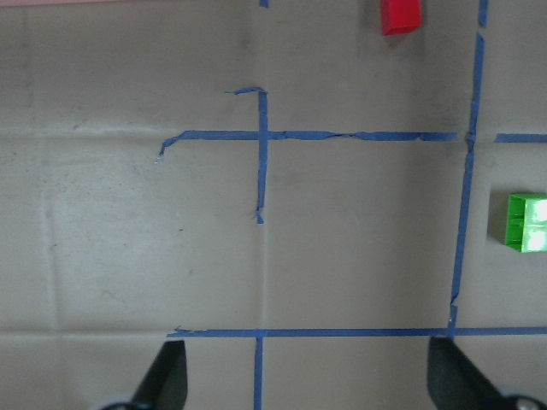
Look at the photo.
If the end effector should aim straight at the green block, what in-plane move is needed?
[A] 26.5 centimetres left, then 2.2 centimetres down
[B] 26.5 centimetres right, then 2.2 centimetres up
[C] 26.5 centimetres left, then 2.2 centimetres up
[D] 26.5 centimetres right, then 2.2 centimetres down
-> B
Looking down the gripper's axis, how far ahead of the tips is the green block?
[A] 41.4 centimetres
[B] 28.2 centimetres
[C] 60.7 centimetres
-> B
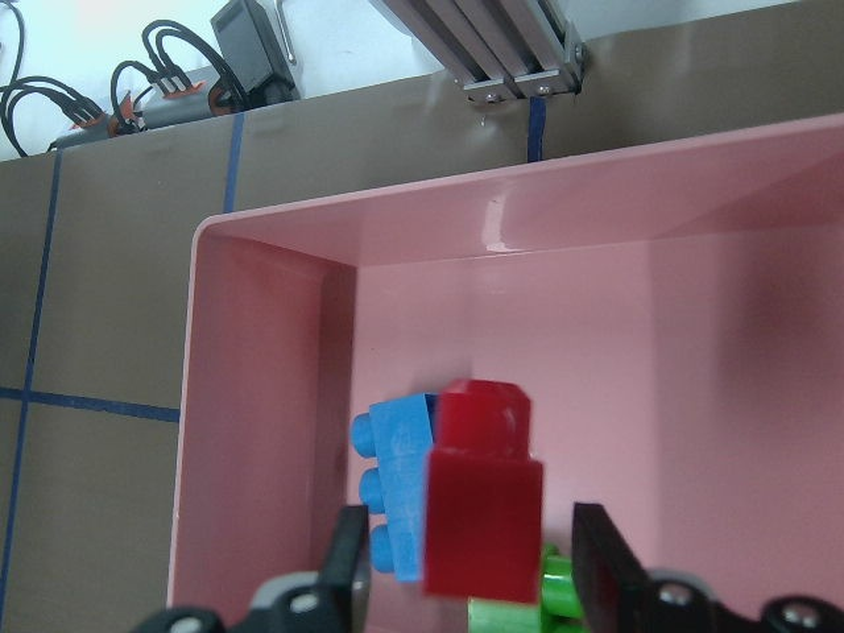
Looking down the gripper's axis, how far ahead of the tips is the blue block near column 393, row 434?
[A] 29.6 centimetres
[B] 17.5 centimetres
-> B
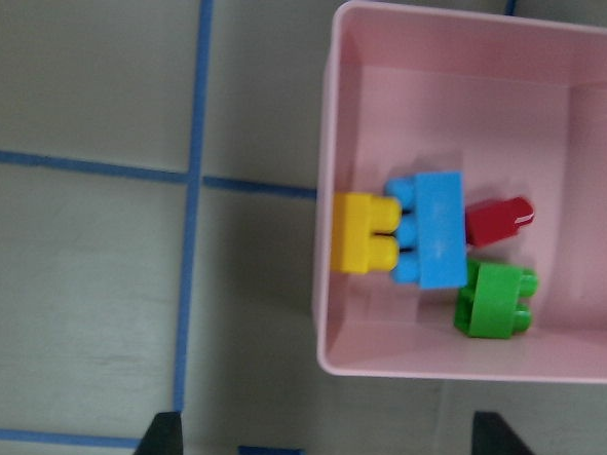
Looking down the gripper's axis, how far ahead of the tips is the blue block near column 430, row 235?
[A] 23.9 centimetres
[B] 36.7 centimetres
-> A
